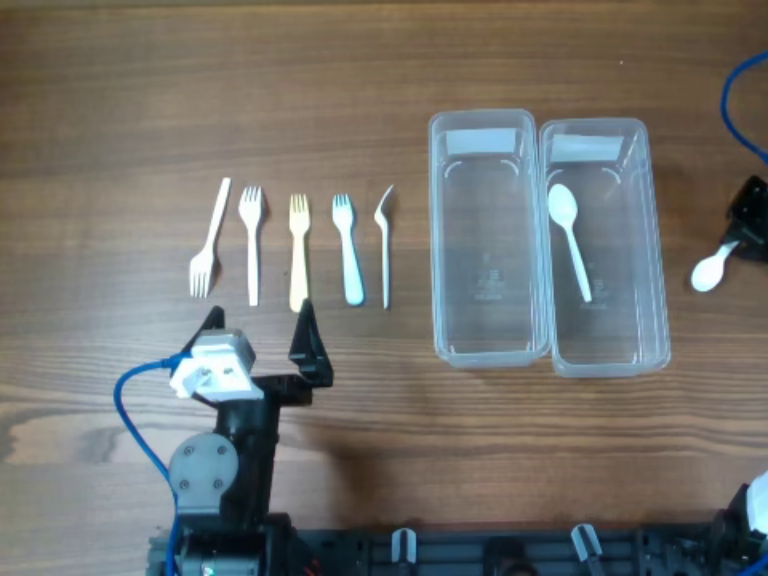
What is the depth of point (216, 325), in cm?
75.5
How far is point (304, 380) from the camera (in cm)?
72.5
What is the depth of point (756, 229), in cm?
84.9
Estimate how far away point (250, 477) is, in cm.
62.3
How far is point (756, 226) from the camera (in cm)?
85.1
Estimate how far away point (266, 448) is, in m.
0.678
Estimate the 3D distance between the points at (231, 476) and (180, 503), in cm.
4.3
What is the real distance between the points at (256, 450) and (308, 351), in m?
0.101
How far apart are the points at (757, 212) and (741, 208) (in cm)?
1.8
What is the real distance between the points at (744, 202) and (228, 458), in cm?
62.7
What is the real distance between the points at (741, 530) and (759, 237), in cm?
33.8
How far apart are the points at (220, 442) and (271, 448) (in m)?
0.094
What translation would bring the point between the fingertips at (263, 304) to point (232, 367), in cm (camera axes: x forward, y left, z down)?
-6.0, 1.1, 5.8
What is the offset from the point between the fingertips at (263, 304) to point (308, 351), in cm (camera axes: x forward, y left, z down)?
-6.5, -6.1, 4.2
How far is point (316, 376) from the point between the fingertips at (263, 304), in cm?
10.1
